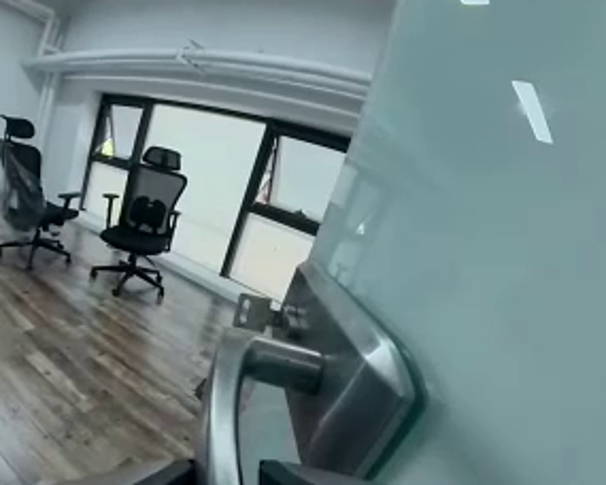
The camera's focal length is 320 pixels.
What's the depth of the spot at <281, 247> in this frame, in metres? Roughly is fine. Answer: Roughly 2.97 m.
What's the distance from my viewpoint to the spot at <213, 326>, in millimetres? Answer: Roughly 2200 mm.
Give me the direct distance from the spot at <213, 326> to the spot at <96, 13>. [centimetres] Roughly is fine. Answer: Roughly 391 cm.
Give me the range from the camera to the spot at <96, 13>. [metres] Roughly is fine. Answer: Roughly 3.01 m.
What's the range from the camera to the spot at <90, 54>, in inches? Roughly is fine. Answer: Roughly 102 in.
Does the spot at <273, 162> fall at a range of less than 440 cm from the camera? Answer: Yes.
